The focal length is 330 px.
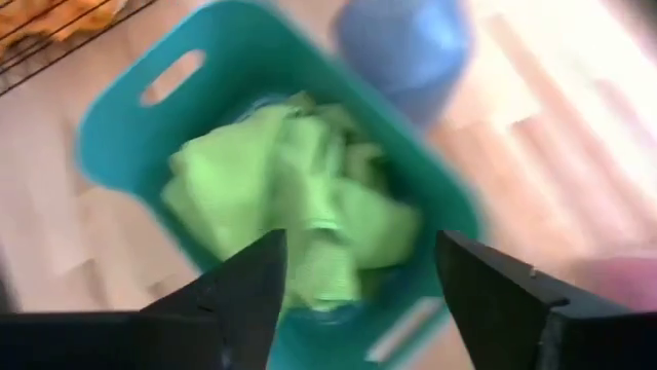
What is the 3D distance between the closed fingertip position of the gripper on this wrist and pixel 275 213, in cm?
11.8

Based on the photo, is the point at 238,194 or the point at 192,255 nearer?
the point at 238,194

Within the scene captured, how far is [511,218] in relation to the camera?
31.8 centimetres

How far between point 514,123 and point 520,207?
0.274 ft

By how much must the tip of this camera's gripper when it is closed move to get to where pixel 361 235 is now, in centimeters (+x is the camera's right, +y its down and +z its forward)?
(0.9, 1.8, 13.4)

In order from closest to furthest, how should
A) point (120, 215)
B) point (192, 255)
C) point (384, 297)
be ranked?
point (192, 255)
point (384, 297)
point (120, 215)

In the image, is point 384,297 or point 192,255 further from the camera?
point 384,297

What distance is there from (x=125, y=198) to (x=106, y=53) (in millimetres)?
180

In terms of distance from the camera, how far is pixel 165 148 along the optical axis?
12.29 inches

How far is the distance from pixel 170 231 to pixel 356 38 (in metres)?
0.204

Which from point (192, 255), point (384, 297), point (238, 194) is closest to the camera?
point (238, 194)

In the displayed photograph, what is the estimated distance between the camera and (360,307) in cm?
30.9

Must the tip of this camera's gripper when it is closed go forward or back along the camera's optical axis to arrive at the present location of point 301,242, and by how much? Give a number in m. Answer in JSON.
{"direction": "forward", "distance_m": 0.096}

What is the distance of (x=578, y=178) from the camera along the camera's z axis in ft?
1.045

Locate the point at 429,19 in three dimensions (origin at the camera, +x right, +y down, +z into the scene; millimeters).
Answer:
(59, -104, 209)

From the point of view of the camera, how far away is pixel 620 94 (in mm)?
327

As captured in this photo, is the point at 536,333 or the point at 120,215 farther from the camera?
the point at 120,215

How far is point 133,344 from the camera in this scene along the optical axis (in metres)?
0.037

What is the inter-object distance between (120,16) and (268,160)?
1.101 ft

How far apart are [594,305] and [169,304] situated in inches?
3.04

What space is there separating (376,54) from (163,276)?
0.979 feet

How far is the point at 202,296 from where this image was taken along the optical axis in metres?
0.063

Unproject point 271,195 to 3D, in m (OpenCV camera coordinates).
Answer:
(-0.042, 0.007, 0.218)

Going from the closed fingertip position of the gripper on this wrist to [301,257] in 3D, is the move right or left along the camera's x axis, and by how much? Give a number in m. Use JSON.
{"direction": "left", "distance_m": 0.032}

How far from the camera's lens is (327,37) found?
1.205 feet

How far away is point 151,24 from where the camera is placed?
0.393 m

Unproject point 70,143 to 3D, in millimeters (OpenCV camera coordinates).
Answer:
(-304, -48, 379)
